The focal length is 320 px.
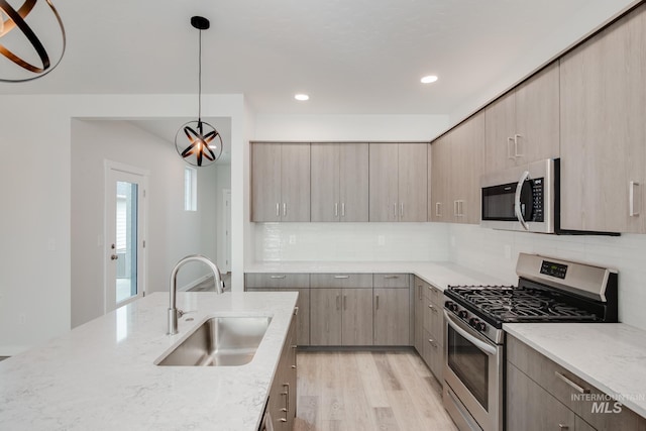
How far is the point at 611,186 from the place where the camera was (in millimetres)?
1415

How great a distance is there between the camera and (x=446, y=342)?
2443 millimetres

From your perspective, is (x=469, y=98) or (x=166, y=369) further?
(x=469, y=98)

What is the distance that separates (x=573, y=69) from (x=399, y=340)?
9.15ft

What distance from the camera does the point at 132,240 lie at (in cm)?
465

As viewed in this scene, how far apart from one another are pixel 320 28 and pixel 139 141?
3.79m

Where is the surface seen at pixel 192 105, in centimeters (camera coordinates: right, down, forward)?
(-138, -116, 339)

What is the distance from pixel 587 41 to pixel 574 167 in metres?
0.59

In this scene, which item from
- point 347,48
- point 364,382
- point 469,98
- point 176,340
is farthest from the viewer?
point 469,98

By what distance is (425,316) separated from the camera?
309 cm

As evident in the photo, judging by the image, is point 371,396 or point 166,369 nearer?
point 166,369

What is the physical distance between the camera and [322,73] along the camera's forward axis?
2.85 metres

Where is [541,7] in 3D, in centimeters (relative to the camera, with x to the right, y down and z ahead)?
(133, -126, 195)

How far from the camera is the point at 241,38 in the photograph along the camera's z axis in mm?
2305

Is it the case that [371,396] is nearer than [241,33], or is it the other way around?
[241,33]

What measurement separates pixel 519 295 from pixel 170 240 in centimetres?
529

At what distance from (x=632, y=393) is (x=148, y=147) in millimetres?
5713

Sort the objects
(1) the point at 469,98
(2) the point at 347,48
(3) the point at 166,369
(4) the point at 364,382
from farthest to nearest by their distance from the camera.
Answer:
(1) the point at 469,98 > (4) the point at 364,382 > (2) the point at 347,48 > (3) the point at 166,369

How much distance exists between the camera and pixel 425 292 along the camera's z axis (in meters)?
3.11

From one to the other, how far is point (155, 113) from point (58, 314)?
7.78 ft

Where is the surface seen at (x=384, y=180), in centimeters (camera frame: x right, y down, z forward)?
(72, -41, 377)

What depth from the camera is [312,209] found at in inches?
148

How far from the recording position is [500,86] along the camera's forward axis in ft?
9.50
